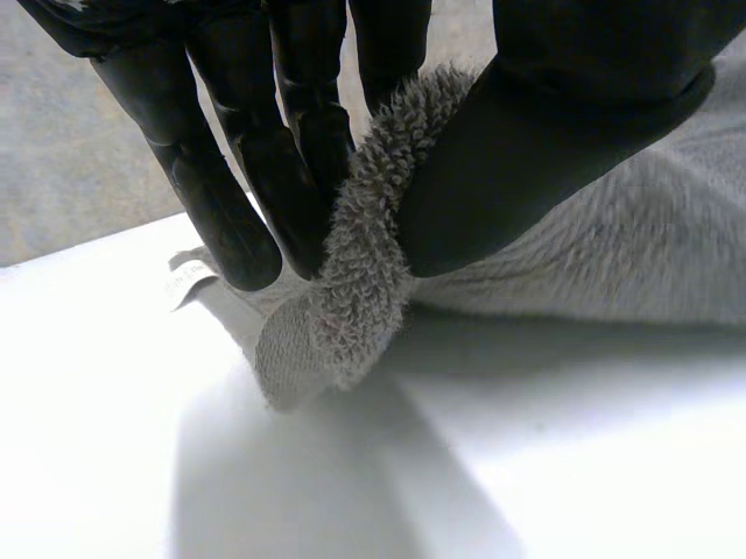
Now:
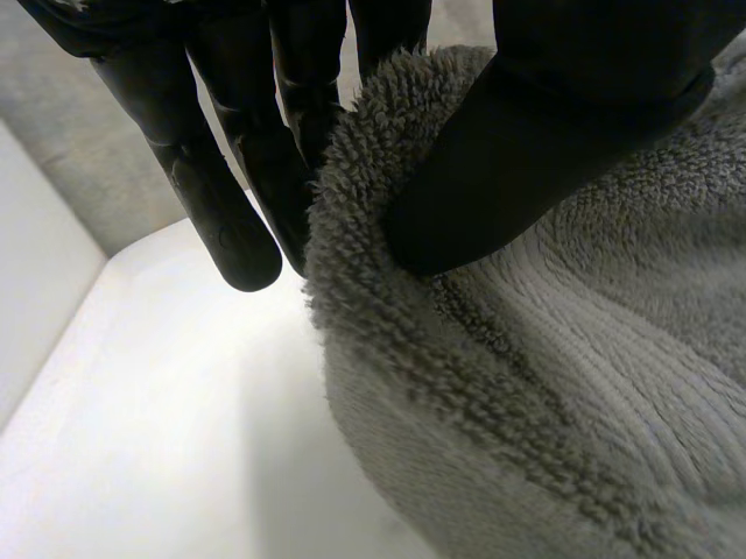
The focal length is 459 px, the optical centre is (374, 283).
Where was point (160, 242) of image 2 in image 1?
[18, 275]
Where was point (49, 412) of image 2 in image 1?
out of view
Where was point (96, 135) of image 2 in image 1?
out of view
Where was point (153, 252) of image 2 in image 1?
[5, 285]
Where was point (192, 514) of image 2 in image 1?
out of view
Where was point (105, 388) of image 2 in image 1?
out of view
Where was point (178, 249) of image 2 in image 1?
[33, 285]
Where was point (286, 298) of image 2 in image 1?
[108, 352]
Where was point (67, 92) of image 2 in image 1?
out of view
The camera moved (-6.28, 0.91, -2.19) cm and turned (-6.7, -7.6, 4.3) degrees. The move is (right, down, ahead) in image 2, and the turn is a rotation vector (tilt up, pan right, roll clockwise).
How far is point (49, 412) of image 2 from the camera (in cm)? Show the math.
Same point in image 1: out of view, so can't triangulate
Depth ≈ 33.7 cm
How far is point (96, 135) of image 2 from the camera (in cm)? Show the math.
Same point in image 1: out of view, so can't triangulate
Depth ≈ 58.4 cm
